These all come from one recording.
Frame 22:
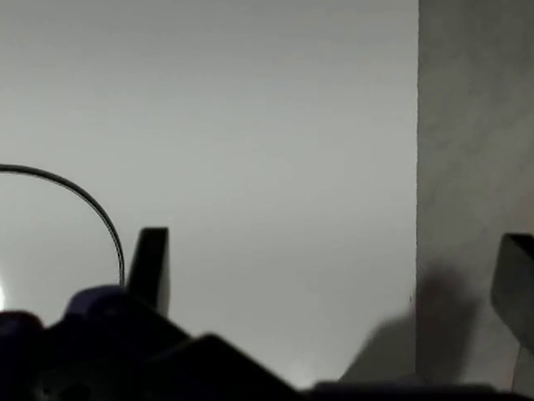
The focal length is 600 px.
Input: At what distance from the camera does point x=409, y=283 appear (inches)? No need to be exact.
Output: 24 inches
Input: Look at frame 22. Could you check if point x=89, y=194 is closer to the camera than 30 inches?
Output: Yes
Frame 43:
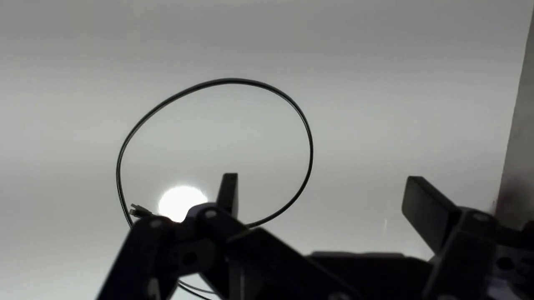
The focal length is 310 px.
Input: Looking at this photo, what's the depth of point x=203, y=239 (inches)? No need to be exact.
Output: 4 inches
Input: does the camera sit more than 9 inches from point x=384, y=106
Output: Yes
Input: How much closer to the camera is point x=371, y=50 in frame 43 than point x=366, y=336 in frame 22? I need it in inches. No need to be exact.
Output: 11 inches
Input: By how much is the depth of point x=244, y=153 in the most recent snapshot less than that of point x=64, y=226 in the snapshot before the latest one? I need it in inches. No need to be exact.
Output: 3 inches
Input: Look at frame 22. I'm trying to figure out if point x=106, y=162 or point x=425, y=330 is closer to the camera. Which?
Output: Point x=106, y=162
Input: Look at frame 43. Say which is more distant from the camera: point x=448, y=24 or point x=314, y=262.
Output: Point x=448, y=24
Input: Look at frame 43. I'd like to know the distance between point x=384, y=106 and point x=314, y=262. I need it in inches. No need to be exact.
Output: 13 inches
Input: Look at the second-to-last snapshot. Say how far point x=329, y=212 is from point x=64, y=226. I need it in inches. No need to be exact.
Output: 9 inches
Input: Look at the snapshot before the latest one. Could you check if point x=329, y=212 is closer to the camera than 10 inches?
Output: No
